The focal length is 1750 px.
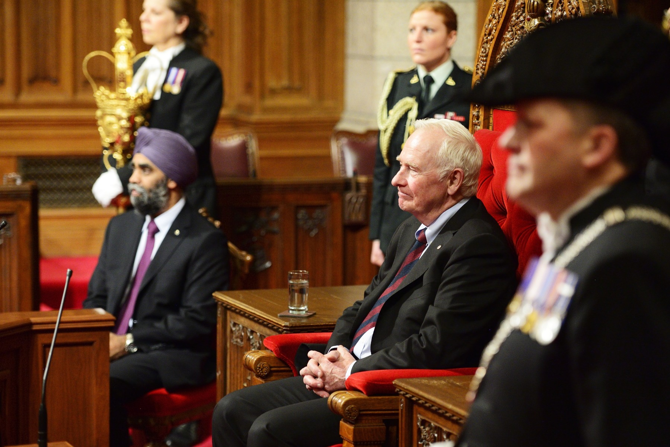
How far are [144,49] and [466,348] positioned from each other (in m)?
9.95

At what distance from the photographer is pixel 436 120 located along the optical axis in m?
5.15

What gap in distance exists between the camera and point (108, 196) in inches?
337

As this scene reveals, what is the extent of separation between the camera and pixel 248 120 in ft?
47.9

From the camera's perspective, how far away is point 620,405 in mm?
1977

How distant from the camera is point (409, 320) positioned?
4809mm

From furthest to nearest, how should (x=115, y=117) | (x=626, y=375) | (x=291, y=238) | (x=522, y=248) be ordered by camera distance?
(x=291, y=238) > (x=115, y=117) > (x=522, y=248) > (x=626, y=375)

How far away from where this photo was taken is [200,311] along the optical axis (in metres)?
6.84

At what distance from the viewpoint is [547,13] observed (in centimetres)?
552

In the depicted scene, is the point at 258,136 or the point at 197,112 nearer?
the point at 197,112

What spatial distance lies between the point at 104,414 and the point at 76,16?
27.5ft

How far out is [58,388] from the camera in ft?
18.9

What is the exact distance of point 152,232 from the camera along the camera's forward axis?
7.25 metres

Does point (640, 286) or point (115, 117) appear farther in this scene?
point (115, 117)

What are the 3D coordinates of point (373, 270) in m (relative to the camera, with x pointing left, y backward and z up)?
(-0.24, -10.80, -0.29)

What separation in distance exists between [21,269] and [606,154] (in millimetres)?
7024

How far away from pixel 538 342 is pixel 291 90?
1269 centimetres

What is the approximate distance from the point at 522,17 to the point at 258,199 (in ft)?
15.6

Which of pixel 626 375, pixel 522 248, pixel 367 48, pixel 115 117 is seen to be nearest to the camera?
pixel 626 375

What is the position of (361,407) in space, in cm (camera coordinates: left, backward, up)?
(-6, -426, -45)

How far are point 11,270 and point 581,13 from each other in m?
4.50

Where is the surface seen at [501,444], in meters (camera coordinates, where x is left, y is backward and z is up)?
(-0.21, -2.22, -0.28)
